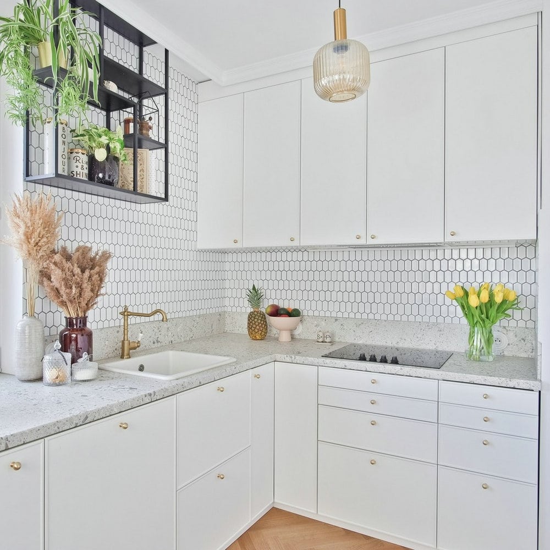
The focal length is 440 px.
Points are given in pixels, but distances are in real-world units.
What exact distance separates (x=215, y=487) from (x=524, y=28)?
8.57 ft

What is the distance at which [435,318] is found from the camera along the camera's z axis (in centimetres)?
262

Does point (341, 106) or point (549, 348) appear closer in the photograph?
point (549, 348)

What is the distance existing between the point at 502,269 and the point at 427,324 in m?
0.52

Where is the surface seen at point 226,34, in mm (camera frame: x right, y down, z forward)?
(-265, -1323, 2395)

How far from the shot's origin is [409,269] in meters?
2.70

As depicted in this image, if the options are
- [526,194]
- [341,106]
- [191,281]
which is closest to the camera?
[526,194]

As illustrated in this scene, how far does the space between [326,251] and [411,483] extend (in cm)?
148

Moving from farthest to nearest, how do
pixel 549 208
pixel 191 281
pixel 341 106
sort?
pixel 191 281, pixel 341 106, pixel 549 208

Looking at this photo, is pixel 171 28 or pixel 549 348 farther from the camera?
pixel 171 28

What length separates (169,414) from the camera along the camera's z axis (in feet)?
5.69

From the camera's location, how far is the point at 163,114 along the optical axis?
2.66m

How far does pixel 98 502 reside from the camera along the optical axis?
56.7 inches

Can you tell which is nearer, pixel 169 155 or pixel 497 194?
pixel 497 194

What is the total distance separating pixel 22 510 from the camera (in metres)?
1.21

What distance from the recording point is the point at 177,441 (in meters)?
1.78

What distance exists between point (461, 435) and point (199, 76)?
8.63ft

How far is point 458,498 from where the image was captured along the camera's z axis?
201 centimetres

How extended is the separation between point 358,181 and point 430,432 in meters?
1.36

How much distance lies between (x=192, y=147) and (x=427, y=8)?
161 cm

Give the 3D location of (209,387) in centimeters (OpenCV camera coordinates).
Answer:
(-29, 51, 196)

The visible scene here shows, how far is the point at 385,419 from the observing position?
217cm

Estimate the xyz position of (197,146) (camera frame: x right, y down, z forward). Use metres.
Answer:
(-0.54, -0.88, 3.00)
